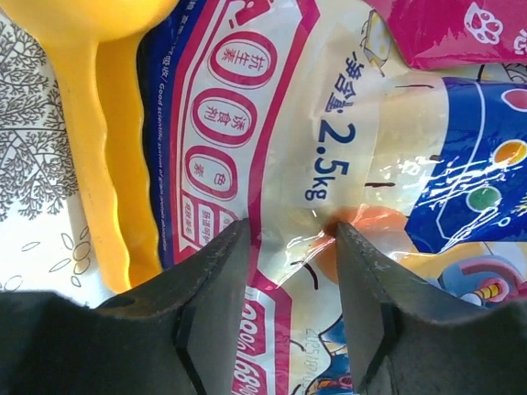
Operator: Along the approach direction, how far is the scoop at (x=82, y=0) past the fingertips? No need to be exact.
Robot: 3 cm.
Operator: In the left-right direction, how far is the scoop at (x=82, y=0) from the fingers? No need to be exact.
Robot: Left by 6 cm.
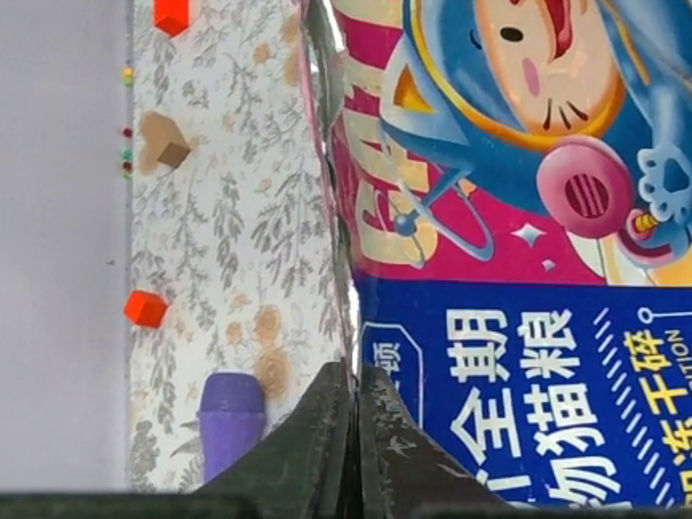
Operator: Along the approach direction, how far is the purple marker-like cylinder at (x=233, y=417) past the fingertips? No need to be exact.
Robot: 17 cm.
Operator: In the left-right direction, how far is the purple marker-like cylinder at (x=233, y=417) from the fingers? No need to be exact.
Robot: Left by 9 cm.
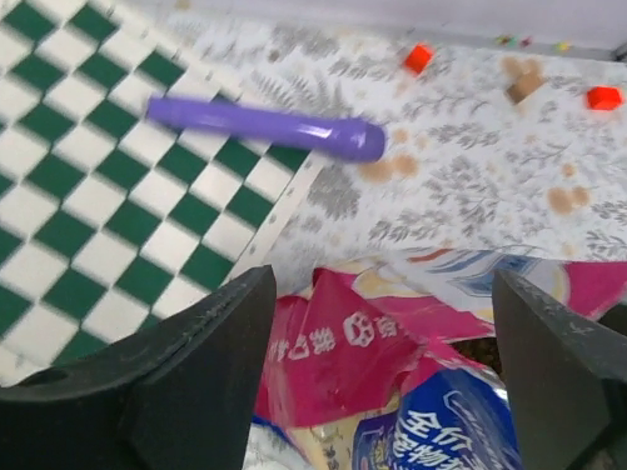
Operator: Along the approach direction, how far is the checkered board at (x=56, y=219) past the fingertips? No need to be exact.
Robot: 20 cm.
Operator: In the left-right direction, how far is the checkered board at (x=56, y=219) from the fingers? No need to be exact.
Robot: Left by 28 cm.
